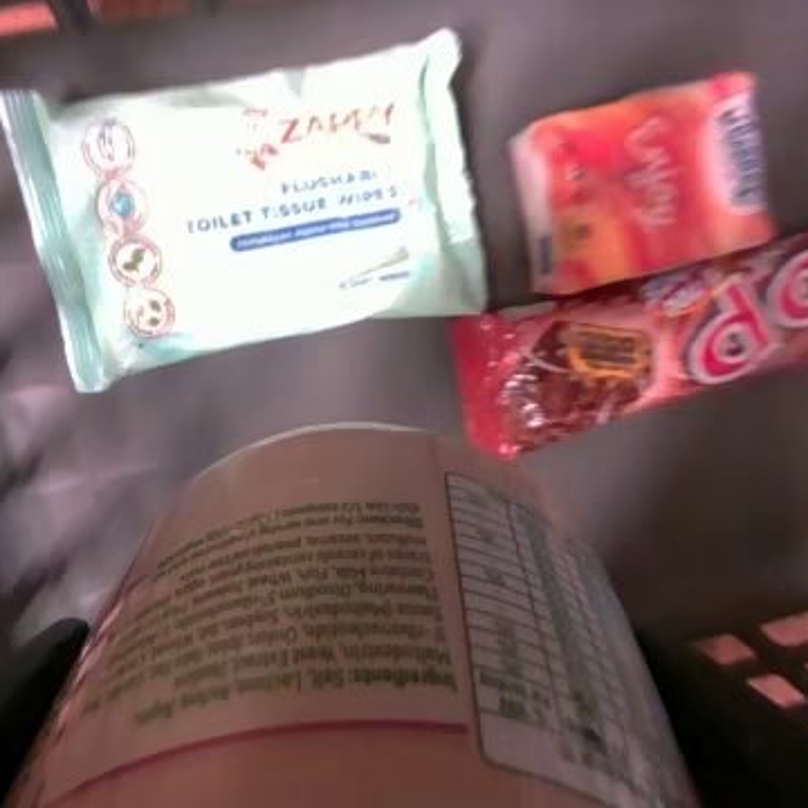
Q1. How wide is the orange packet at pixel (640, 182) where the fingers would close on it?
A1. Something like 5.2 cm.

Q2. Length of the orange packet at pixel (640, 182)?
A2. I'd put the orange packet at pixel (640, 182) at 7.4 cm.

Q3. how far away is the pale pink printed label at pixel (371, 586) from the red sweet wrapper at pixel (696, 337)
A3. roughly 21.4 cm

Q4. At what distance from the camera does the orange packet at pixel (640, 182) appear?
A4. Somewhere near 21.6 cm.

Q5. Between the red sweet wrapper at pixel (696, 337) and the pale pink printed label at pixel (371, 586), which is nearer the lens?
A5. The pale pink printed label is nearer.

